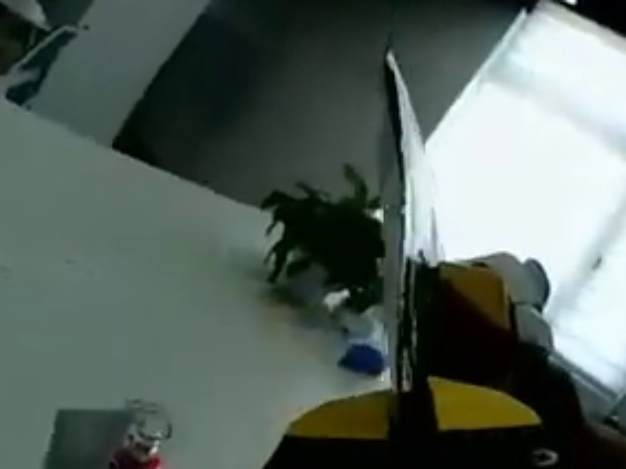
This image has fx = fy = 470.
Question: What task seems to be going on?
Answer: A gripper seems to be holding or moving a thin, flat object above a pale surface.

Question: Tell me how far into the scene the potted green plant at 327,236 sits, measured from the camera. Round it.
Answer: approximately 1.1 m

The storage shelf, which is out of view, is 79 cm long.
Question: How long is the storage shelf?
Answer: The storage shelf is 79 cm long.

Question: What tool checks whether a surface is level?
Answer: A spirit level

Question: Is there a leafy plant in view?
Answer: Yes, there is a leafy plant near the middle of the photo.

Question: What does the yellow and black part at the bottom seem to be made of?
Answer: It seems to be made of plastic.

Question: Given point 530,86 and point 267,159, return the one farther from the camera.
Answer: point 267,159

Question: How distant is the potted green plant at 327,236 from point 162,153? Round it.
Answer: approximately 2.9 m

